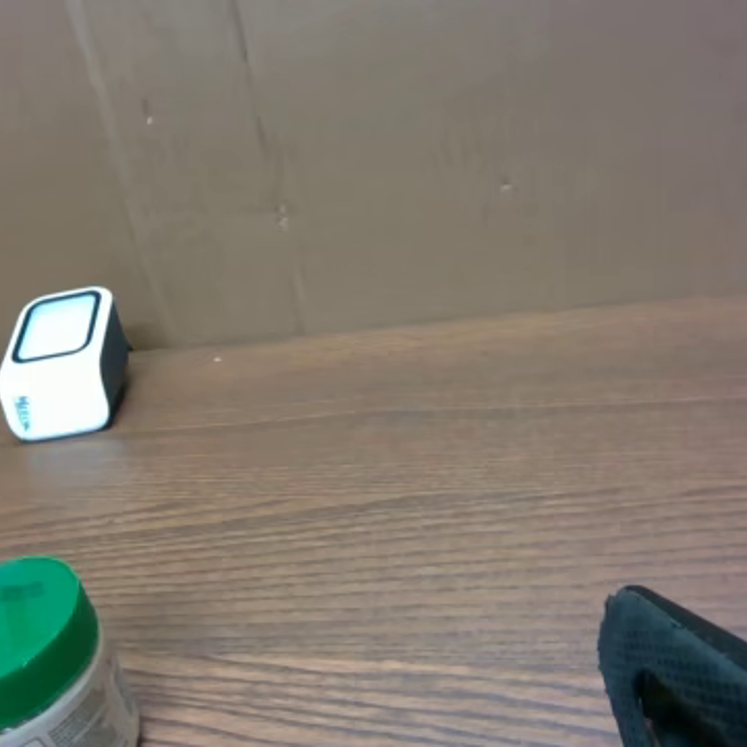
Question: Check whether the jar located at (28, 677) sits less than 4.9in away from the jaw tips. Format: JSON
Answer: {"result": false}

